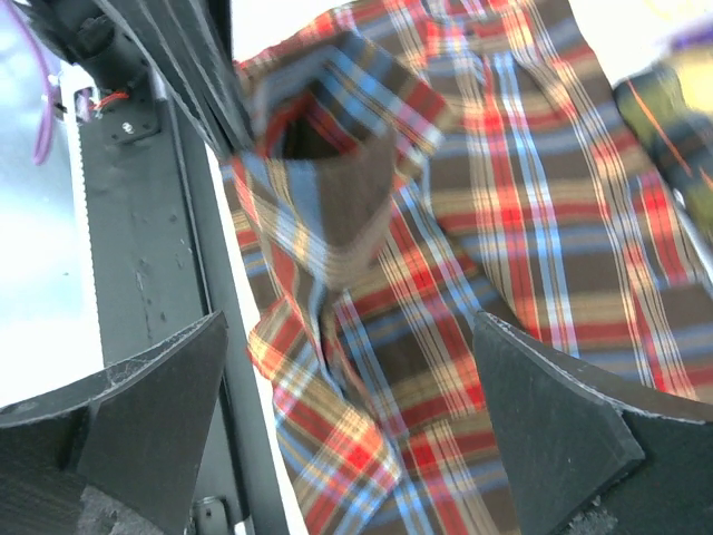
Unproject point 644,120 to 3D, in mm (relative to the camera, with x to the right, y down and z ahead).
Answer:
(282, -143, 418)

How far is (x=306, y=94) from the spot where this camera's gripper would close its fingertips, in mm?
84

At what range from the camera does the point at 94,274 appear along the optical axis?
478mm

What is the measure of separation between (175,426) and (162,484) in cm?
1.3

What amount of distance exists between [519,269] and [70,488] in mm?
387

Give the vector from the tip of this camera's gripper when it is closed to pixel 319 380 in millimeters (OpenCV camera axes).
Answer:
(-31, 84, 258)

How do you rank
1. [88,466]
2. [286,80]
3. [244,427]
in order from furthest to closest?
[244,427] > [286,80] > [88,466]

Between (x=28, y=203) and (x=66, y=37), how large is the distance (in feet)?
0.66

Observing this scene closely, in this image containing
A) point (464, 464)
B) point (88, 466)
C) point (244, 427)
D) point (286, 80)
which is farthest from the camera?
point (244, 427)

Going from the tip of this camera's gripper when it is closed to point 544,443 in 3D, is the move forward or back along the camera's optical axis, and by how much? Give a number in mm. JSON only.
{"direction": "back", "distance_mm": 53}

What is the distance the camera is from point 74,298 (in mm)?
473

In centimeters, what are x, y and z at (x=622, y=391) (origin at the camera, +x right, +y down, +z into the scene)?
(5.2, 2.4, 8.3)

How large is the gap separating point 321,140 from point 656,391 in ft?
0.43

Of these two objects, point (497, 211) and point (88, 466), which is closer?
point (88, 466)

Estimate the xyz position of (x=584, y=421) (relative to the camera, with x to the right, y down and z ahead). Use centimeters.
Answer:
(4.2, 2.8, 7.9)

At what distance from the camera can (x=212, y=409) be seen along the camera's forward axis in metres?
0.14

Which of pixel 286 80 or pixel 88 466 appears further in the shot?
pixel 286 80

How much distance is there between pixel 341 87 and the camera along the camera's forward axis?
0.16m

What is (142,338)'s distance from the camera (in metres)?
0.45

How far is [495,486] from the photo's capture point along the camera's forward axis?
36.9cm

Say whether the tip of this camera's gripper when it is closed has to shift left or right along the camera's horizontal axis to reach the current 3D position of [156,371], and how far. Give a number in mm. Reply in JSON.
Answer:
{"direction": "left", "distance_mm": 43}

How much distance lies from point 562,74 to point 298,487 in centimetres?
49.6

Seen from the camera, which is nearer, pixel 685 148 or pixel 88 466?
pixel 88 466

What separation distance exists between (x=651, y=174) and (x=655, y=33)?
0.16 metres

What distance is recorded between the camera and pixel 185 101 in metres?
0.12

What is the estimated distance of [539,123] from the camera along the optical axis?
457mm

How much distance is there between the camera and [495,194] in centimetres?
42.7
